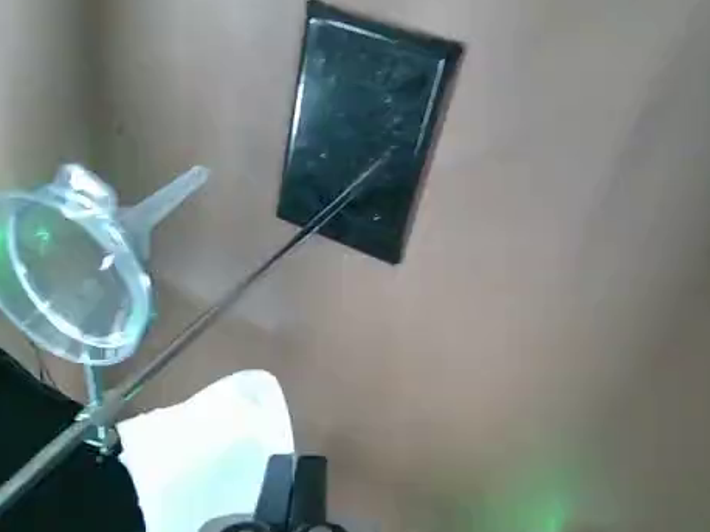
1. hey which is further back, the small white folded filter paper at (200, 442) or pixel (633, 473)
pixel (633, 473)
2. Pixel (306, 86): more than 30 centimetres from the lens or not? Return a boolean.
true
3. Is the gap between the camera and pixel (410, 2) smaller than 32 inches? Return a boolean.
true
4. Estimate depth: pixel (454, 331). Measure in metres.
0.592 metres
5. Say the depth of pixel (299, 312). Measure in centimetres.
66.1 centimetres
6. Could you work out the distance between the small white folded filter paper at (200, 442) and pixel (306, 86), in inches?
15.8 inches
